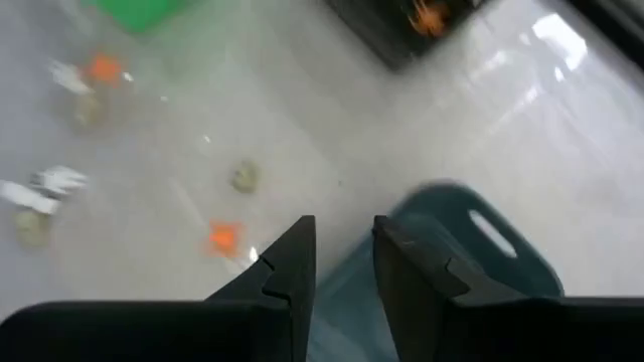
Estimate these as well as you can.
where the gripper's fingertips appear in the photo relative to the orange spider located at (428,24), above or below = below
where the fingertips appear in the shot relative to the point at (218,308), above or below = above
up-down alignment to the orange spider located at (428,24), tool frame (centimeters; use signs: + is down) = -8
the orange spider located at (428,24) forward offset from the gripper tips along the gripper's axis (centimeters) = 19
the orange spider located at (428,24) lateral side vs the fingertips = right
